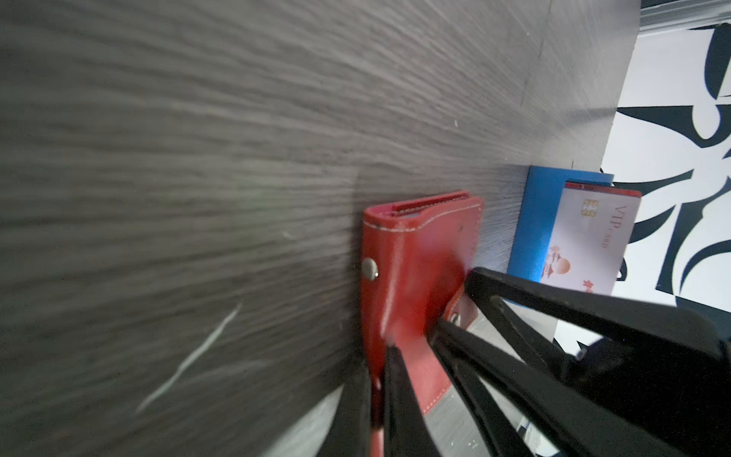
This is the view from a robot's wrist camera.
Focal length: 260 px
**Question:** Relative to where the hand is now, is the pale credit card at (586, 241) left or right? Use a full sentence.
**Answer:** The lateral correction needed for the pale credit card at (586, 241) is to the right.

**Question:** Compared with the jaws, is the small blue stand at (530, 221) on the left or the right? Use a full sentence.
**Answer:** Relative to the end effector, the small blue stand at (530, 221) falls on the right.

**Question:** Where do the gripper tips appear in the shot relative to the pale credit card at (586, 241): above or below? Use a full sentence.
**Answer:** The gripper tips appear below the pale credit card at (586, 241) in the shot.

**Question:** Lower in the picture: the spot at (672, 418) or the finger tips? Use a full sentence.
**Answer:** The spot at (672, 418) is lower in the picture.

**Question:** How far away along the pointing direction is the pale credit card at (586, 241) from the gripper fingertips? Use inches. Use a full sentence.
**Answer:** The along-axis distance from the fingertips to the pale credit card at (586, 241) works out to 4.0 inches.

